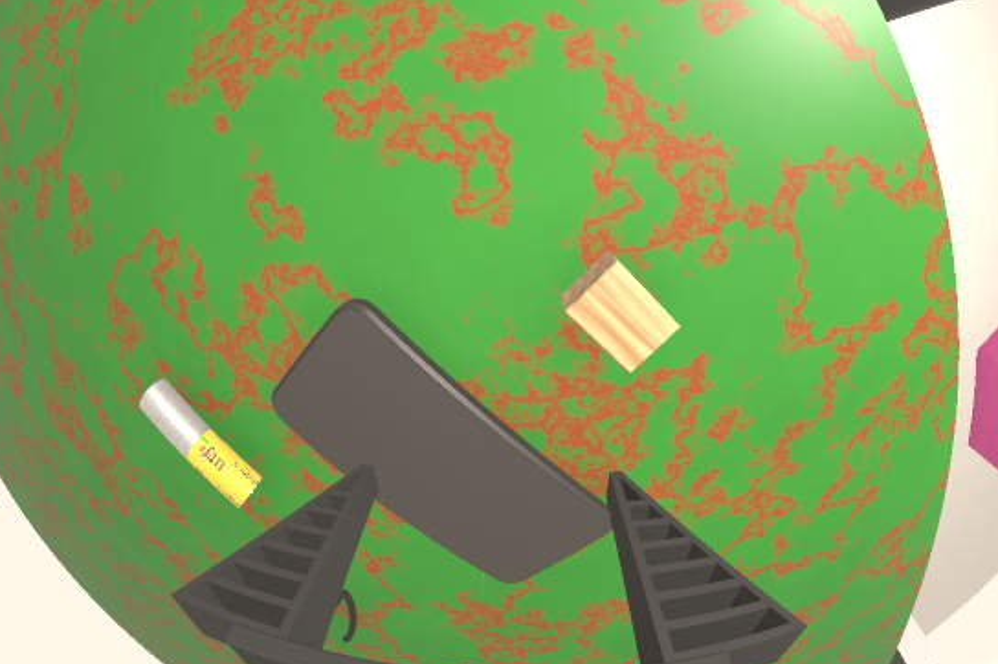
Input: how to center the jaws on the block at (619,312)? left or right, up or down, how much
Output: It needs 3.9 centimeters right and 5.4 centimeters up.
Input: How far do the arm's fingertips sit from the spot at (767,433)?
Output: Something like 11.7 centimeters.
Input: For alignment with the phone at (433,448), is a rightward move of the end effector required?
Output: no
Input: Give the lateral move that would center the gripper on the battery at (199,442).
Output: It's 13.9 centimeters left.
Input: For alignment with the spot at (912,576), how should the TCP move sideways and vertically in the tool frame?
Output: You'd go 35.6 centimeters right and 21.0 centimeters down.
